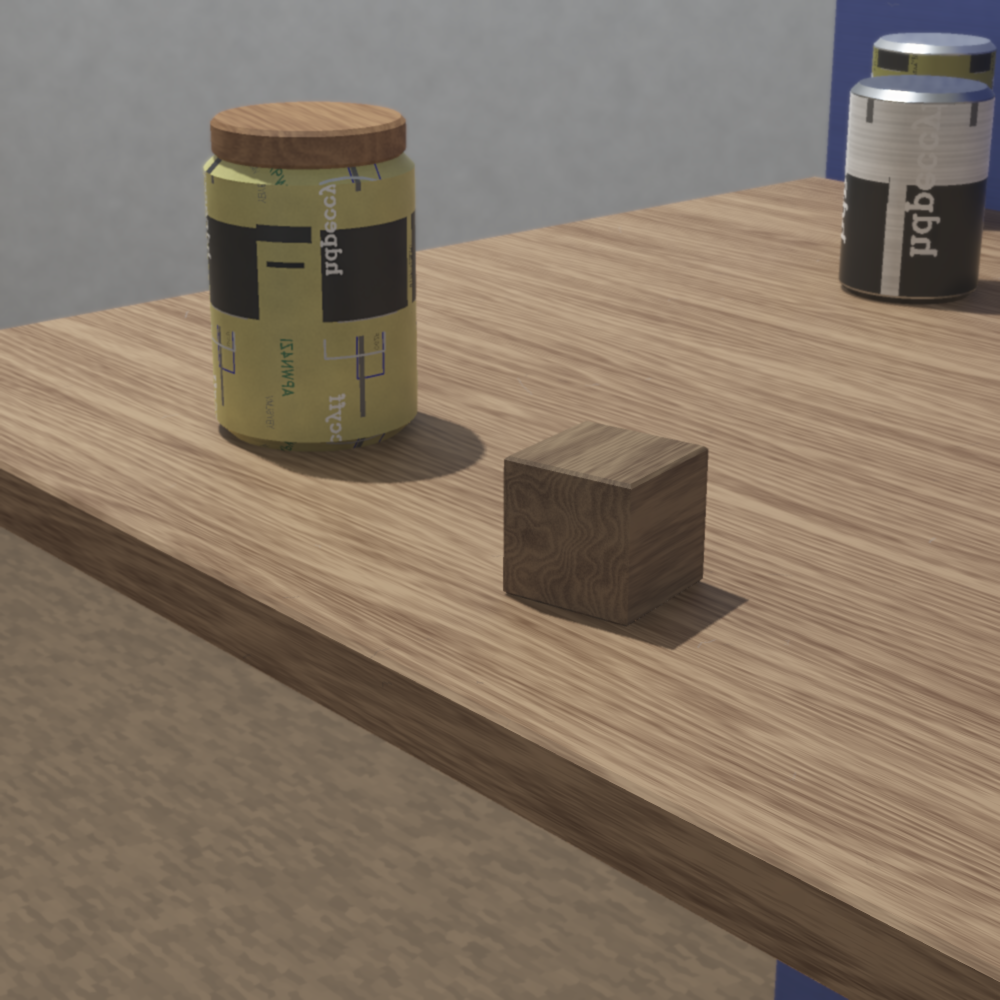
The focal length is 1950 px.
Query: Quick check: how far is point (521, 150) from the block located at (604, 521), in centimetres?
Result: 345.6 cm
Query: Which lies at a shorter distance from the camera: the jar located at (312, 274) or point (821, 44)?
Result: the jar located at (312, 274)
Query: I'd like the distance from the camera to the can located at (915, 188). Use centimetres.
Result: 100.3 cm
Query: What distance separates the can located at (915, 188) from the jar located at (312, 274), in centimetres?
Result: 38.0 cm
